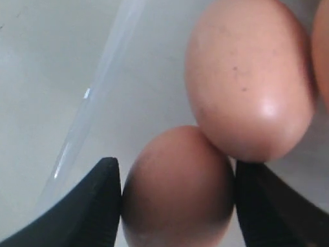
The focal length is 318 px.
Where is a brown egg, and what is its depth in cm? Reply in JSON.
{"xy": [177, 197], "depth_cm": 9.8}
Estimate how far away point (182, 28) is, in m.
0.163
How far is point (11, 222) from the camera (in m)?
0.266
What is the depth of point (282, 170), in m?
0.128
